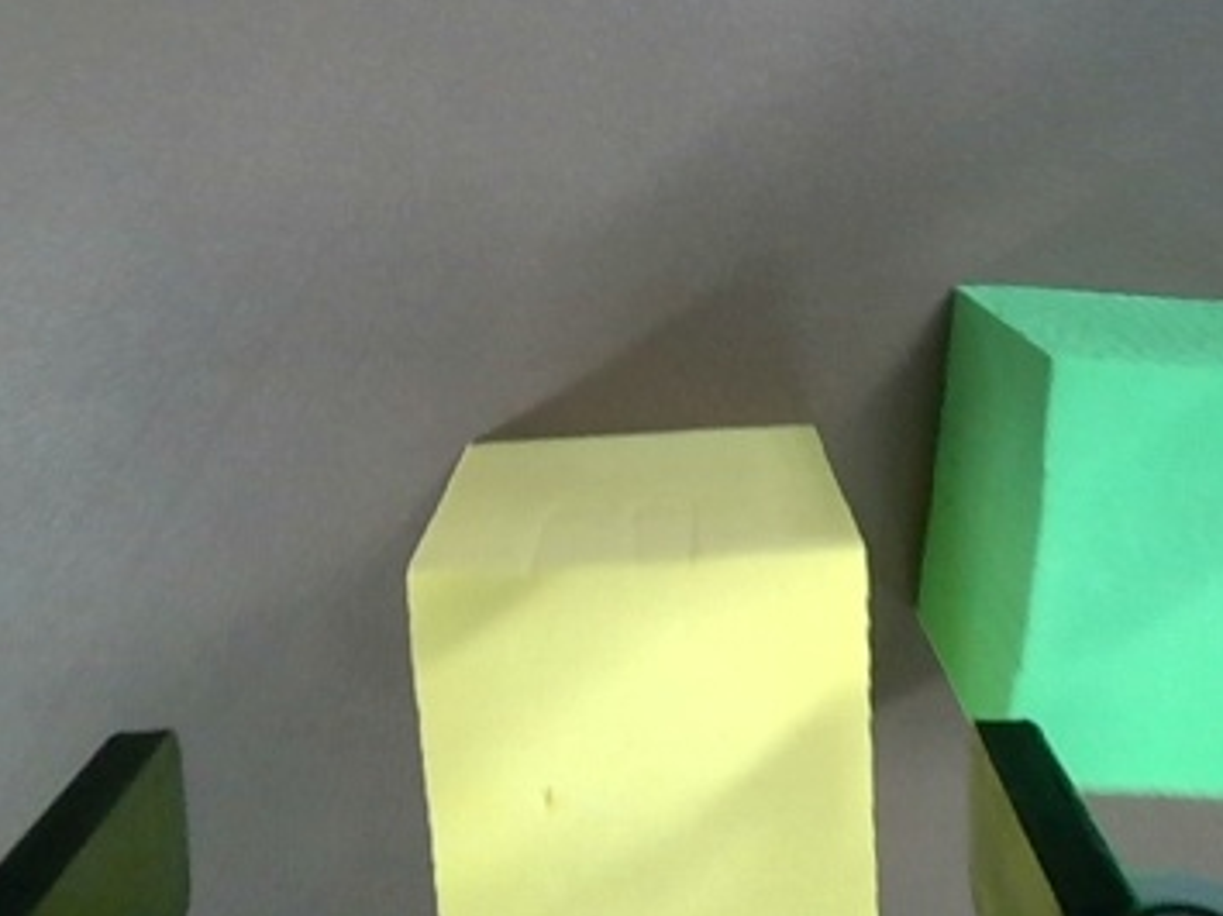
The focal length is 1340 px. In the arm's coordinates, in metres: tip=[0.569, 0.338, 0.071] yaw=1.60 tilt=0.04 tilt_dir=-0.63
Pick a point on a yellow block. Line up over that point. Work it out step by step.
Yellow block: pixel (645, 697)
Spot straight below the gripper: (588, 681)
Offset right in the picture ~ 0.008 m
Offset up in the picture ~ -0.002 m
Picture right, in the arm's axes = (cos(yaw), sin(yaw)) = (cos(1.60), sin(1.60)) = (-0.029, 1.000)
Picture up, in the arm's axes = (-sin(yaw), cos(yaw)) = (-1.000, -0.029)
Move = offset right * picture right + offset up * picture up = 0.008 * (-0.029, 1.000) + (-0.002) * (-1.000, -0.029) = (0.002, 0.008) m
New position = tip + move = (0.569, 0.338) + (0.002, 0.008) = (0.571, 0.346) m
Distance to move = sqrt(0.002**2 + 0.008**2) = 0.008 m
Lined up already (within 0.02 m)? 0.008 < 0.02, so yes
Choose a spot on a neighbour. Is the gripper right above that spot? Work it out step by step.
Neighbour: pixel (1214, 538)
Spot straight below the gripper: (588, 681)
Offset right in the picture ~ 0.086 m
Offset up in the picture ~ 0.019 m
Picture right, in the arm's axes = (cos(yaw), sin(yaw)) = (cos(1.60), sin(1.60)) = (-0.029, 1.000)
Picture up, in the arm's axes = (-sin(yaw), cos(yaw)) = (-1.000, -0.029)
Move = offset right * picture right + offset up * picture up = 0.086 * (-0.029, 1.000) + 0.019 * (-1.000, -0.029) = (-0.021, 0.085) m
New position = tip + move = (0.569, 0.338) + (-0.021, 0.085) = (0.548, 0.423) m
Distance to move = sqrt((-0.021)**2 + 0.085**2) = 0.088 m
Lined up (within 0.02 m)? 0.088 >= 0.02, so no
